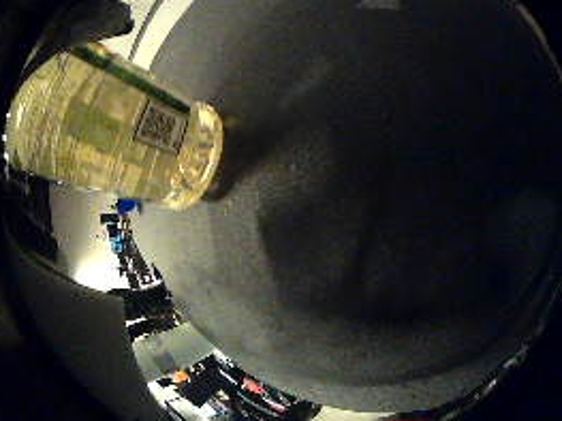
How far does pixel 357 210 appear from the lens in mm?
61

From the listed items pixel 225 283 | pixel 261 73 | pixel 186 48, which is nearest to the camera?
pixel 261 73

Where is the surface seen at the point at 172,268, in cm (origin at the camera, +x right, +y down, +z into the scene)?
(-13.2, 7.5, 17.5)

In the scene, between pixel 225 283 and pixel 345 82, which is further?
pixel 225 283

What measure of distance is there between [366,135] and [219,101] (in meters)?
0.110

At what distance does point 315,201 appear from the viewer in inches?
2.80

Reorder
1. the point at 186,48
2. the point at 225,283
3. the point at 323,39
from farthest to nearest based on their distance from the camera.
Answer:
the point at 186,48, the point at 225,283, the point at 323,39

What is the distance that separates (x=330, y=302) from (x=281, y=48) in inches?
5.80

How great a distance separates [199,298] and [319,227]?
0.143m

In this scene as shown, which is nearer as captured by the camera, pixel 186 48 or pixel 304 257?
pixel 304 257

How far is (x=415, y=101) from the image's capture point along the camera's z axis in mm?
42

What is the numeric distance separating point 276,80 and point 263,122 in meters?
0.027

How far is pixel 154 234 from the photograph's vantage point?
0.204 metres

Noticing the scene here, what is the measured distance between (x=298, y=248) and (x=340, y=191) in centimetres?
3.4

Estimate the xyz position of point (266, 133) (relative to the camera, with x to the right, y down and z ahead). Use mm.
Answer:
(-9, -41, 81)

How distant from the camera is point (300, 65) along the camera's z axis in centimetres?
6.5

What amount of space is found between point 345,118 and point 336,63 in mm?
32

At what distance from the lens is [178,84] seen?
0.492 feet

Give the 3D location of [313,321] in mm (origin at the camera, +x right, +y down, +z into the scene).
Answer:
(16, 60, 78)

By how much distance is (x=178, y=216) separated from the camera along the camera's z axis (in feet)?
0.480

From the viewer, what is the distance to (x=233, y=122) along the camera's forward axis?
0.095 metres

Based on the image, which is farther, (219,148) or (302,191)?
(219,148)

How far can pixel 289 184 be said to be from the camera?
7.6cm
